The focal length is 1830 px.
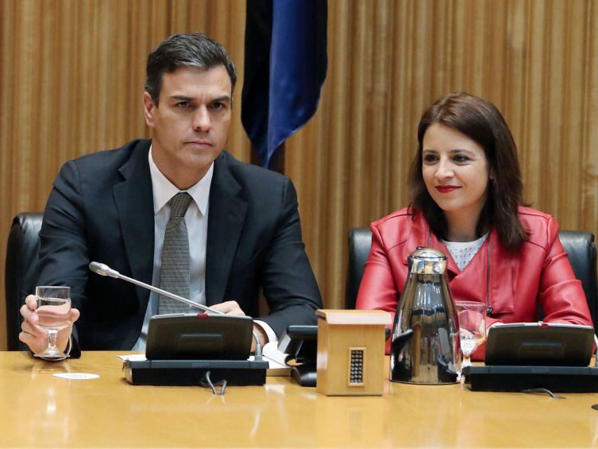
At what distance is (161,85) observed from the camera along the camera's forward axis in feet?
17.4

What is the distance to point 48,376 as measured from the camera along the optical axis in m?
3.65

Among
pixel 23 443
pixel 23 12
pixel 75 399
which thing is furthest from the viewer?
pixel 23 12

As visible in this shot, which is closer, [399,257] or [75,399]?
[75,399]

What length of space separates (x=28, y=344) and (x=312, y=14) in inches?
115

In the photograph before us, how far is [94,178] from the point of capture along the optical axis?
5.31m

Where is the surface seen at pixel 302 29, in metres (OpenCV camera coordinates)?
(0.01, -0.70, 6.61)

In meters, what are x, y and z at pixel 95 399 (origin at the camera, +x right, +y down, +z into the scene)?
(-0.35, 0.30, 3.18)

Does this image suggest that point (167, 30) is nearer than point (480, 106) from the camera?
No

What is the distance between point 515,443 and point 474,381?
2.97 ft

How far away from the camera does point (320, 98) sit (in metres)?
7.03

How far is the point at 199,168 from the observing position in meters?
5.32

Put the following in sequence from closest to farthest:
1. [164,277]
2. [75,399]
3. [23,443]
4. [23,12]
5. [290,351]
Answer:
[23,443] < [75,399] < [290,351] < [164,277] < [23,12]

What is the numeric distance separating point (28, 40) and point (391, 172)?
1573 millimetres

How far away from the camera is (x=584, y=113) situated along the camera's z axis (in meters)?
7.61

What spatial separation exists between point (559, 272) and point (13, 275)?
1602mm

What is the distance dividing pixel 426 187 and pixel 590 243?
0.55 m

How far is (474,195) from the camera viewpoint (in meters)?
5.55

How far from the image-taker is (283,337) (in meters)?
3.91

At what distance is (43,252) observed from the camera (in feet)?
16.6

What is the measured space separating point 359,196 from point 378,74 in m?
0.51

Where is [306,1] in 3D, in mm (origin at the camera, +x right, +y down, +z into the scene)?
(29, -807, 6629)
